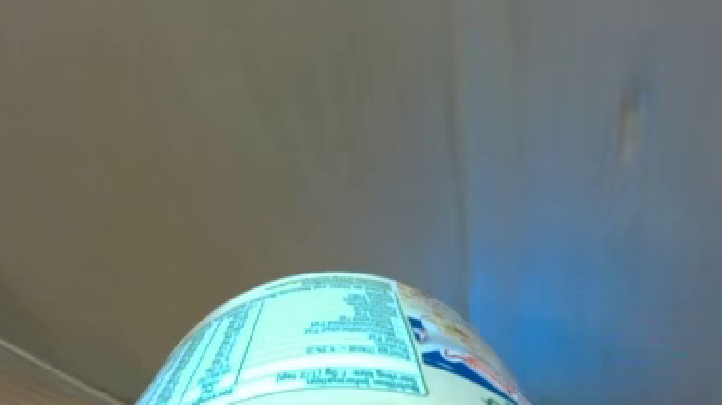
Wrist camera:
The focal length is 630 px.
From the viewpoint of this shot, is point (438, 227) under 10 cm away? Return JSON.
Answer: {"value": false}
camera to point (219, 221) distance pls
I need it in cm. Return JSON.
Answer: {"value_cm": 25.7}
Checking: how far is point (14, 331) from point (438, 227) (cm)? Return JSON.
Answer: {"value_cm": 42.3}
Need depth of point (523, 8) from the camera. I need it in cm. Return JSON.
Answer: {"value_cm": 14.8}
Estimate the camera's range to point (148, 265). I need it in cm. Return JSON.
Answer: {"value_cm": 31.0}
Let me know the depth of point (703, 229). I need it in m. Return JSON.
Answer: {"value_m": 0.156}
